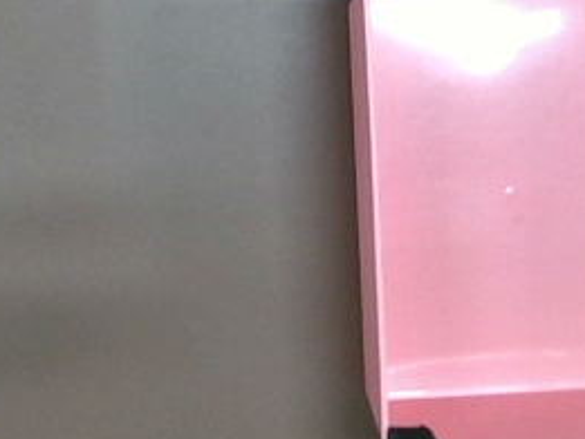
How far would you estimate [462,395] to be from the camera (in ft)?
2.231

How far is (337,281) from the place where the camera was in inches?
25.90

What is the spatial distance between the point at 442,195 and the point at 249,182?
14.1 centimetres

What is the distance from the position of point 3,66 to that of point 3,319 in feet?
0.616

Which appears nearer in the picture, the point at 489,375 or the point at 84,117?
the point at 84,117

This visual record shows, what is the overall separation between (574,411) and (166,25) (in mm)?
399

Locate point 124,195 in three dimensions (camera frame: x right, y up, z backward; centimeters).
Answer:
(-12.4, 1.7, -62.9)

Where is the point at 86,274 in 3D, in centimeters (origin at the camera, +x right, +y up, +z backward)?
(-15.3, -4.0, -63.6)

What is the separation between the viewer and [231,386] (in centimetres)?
66.2

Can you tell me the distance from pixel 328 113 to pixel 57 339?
0.261m

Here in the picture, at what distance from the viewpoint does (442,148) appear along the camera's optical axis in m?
0.648

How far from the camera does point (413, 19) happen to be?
0.629 m

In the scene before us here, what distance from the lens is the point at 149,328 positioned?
648 mm

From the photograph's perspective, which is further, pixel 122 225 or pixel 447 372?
pixel 447 372

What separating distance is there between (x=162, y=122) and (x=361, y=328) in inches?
8.38

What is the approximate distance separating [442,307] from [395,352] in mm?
48

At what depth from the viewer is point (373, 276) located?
1.933 feet

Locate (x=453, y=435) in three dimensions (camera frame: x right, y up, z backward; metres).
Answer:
(0.107, -0.145, -0.622)

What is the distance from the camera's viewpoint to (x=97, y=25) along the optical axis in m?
0.607

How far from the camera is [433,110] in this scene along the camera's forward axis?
2.108 feet
